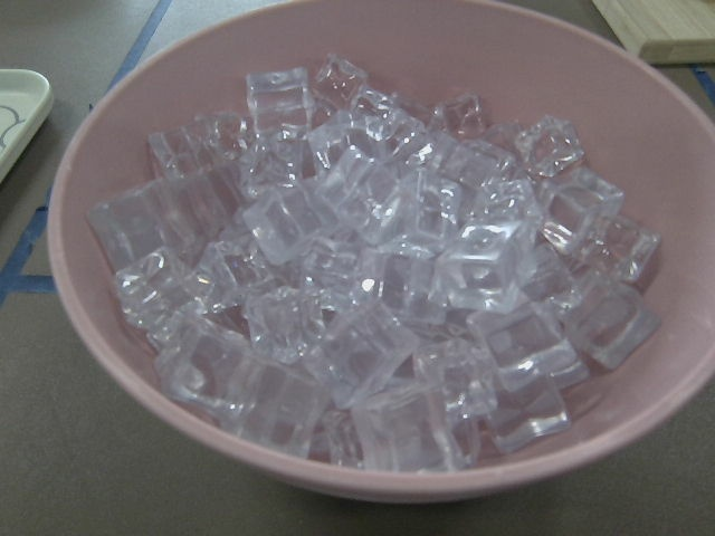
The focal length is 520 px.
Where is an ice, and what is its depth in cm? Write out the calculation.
Location: (284, 317)
Opposite edges: (277, 288), (295, 361)
Apparent size = sqrt((295 - 277)^2 + (361 - 288)^2) = 75 px
Actual size: about 2.5 cm
Depth = focal length * actual size / apparent size = 520 * 2.5 / 75 = 17.3 cm
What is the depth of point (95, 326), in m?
0.120
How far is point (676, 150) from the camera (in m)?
0.176
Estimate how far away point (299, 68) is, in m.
0.221
